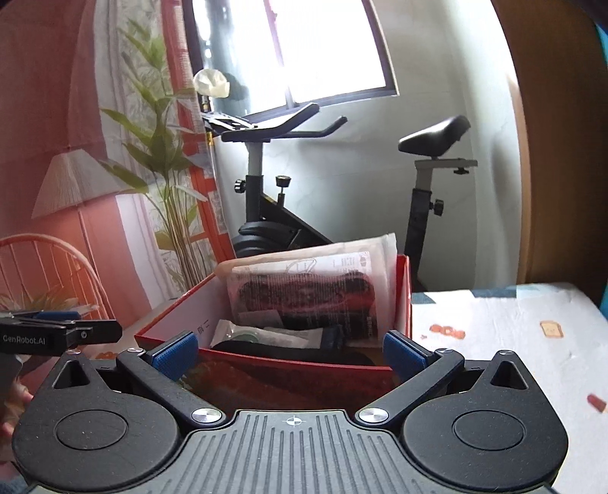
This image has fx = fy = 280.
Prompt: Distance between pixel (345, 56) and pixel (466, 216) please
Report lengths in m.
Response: 0.894 m.

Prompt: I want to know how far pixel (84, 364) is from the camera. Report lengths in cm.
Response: 7.3 cm.

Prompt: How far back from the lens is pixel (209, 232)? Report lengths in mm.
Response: 865 mm.

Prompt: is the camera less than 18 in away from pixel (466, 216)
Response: No.

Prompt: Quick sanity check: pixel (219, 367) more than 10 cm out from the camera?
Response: Yes.

